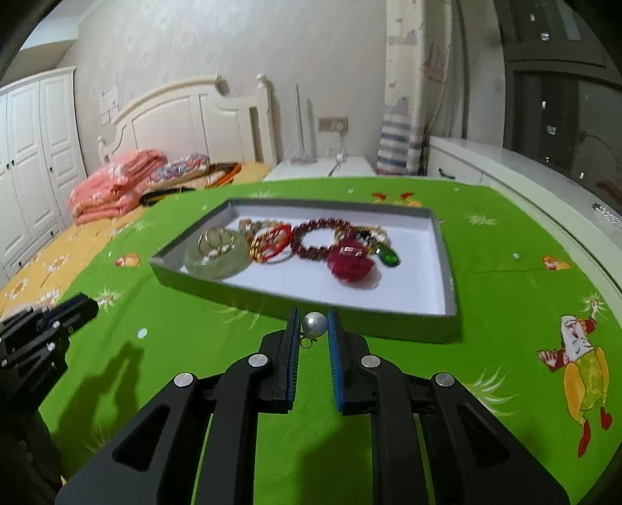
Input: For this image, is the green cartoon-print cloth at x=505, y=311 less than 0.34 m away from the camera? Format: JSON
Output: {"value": true}
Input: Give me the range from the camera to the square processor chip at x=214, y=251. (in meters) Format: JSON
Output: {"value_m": null}
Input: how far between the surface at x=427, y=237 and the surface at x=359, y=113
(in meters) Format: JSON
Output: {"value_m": 1.238}
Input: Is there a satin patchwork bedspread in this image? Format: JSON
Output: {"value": false}
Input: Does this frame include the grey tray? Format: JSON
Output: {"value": true}
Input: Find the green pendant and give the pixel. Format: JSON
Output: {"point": [388, 258]}
